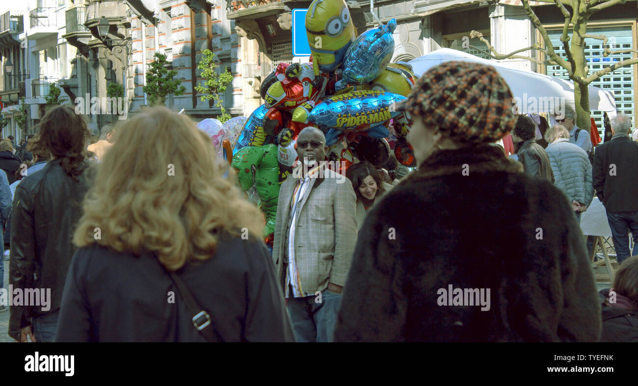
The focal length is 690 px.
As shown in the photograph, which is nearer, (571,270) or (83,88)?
(571,270)

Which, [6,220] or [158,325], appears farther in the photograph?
[6,220]

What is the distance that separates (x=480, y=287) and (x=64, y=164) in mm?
2707

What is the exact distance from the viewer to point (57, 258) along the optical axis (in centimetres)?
384

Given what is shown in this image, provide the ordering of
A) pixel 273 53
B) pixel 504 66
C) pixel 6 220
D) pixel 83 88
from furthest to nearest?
pixel 83 88, pixel 273 53, pixel 504 66, pixel 6 220

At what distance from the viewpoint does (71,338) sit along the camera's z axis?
209 centimetres

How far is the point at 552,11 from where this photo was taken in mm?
14219

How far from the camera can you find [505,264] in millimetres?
2080

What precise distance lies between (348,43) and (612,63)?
9692 mm

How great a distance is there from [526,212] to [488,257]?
18 cm

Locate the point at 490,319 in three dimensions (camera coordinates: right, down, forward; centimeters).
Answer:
(51, 38, 206)

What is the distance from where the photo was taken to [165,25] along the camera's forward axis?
2842cm

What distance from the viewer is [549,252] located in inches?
81.4

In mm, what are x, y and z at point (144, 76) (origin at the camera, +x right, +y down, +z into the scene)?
(-7672, -5115, 30234)

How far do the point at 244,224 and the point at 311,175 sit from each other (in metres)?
2.65

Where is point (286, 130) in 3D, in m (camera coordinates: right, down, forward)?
(-0.28, -0.54, 5.93)

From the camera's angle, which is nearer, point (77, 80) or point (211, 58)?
point (211, 58)

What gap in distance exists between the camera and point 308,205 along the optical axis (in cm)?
470

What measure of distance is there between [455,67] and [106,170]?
3.80 ft

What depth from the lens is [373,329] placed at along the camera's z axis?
2086mm

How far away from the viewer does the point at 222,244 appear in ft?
6.89

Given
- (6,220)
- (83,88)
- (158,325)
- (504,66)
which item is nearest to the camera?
(158,325)

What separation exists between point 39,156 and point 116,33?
31395 mm
